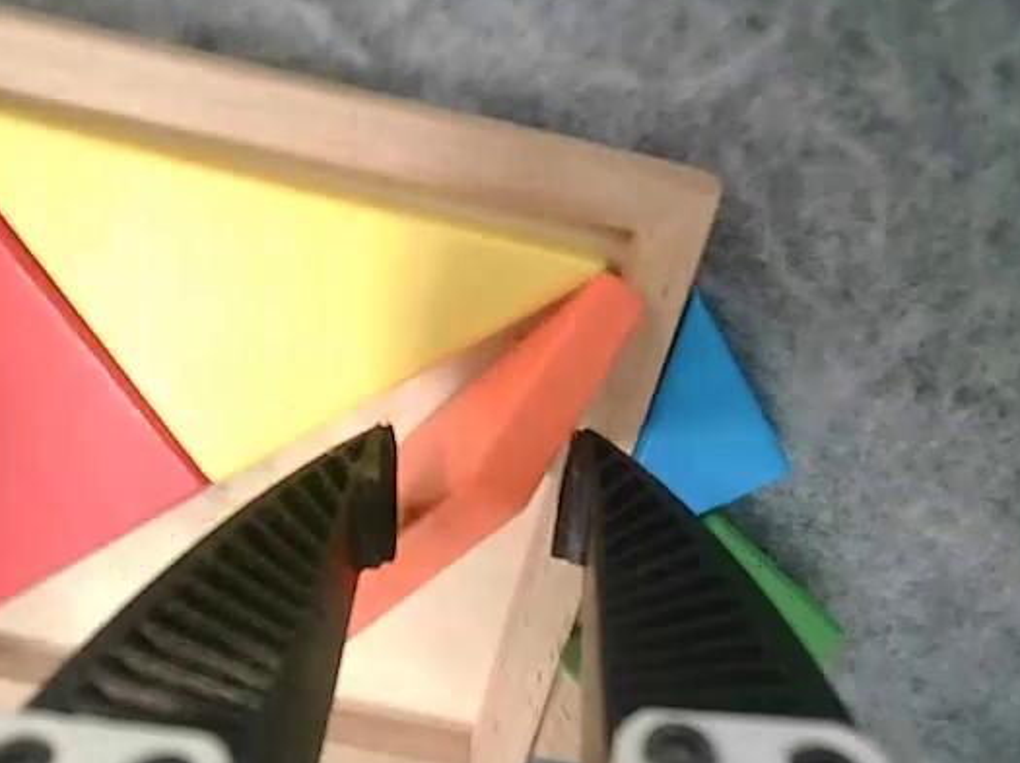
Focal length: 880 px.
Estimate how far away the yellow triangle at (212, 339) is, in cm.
13.8
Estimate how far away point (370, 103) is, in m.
0.12
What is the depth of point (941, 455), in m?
0.15
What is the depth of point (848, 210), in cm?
13.3
